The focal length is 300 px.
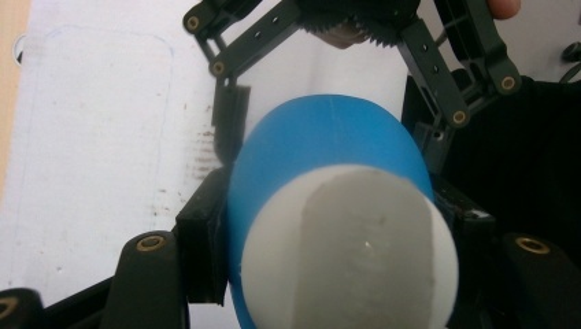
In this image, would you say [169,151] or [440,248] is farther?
[169,151]

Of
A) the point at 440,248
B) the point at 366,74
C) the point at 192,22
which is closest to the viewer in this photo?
the point at 440,248

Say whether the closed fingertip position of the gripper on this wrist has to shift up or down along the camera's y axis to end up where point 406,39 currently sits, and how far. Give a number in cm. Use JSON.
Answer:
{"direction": "up", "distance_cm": 6.2}

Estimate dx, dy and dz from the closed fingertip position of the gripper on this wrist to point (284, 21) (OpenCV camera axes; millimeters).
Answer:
(-12, -72, 19)

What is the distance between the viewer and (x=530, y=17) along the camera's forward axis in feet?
3.493

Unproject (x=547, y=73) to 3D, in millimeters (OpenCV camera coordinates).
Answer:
(924, -329, 1063)

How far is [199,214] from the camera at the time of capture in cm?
7.3

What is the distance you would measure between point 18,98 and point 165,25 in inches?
8.60

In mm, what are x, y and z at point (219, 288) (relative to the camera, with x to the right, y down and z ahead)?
(-19, 32, 78)

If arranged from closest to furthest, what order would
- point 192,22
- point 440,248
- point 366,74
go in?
point 440,248 → point 192,22 → point 366,74

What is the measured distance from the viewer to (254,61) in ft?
0.471

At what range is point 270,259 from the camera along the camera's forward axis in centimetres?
5.7

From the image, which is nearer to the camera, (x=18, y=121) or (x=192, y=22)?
(x=192, y=22)

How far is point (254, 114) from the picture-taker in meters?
0.381

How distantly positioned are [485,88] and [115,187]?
409mm

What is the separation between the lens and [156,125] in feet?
1.262

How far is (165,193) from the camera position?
0.383 meters

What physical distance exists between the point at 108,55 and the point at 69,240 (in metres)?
0.249

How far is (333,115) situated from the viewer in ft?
0.257

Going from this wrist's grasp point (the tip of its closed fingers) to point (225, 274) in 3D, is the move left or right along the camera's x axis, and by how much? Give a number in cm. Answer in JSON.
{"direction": "left", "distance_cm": 2.7}

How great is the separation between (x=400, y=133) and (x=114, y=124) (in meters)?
0.404

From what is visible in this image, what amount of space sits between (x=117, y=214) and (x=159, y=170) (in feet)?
0.264

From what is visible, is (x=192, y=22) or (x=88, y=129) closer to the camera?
(x=192, y=22)

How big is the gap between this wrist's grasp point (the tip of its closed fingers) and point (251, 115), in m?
0.283

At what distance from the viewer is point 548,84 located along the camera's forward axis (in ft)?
1.553

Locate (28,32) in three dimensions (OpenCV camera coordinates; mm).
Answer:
(-348, -176, 392)

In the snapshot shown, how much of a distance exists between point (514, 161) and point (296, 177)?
0.492 metres
